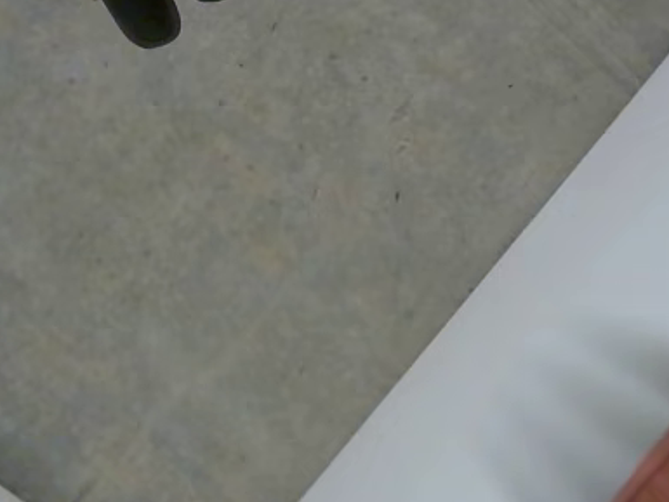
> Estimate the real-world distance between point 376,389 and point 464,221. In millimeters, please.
My estimate is 155 mm.
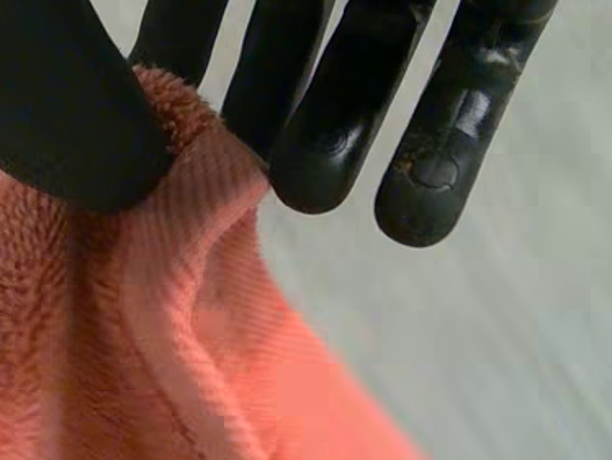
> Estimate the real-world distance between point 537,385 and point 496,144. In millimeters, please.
My estimate is 192 mm.
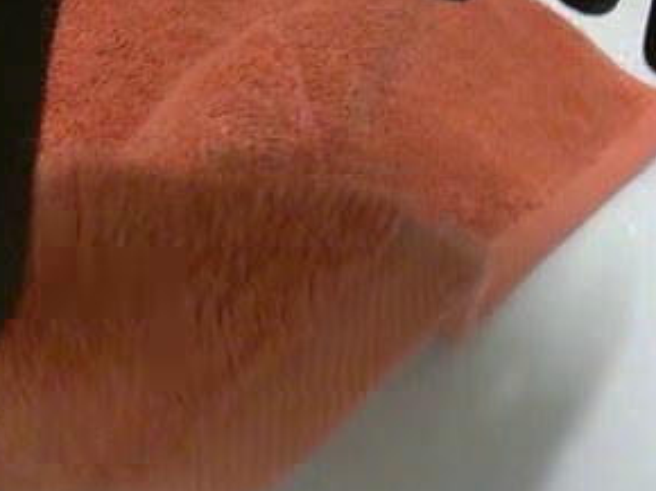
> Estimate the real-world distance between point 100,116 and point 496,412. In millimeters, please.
My estimate is 121 mm.
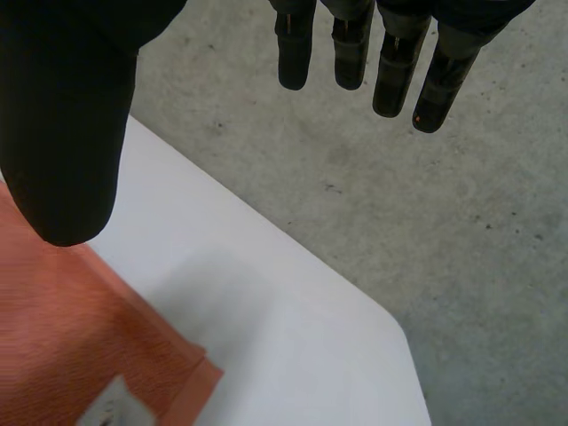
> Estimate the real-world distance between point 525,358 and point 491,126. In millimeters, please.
My estimate is 388 mm.
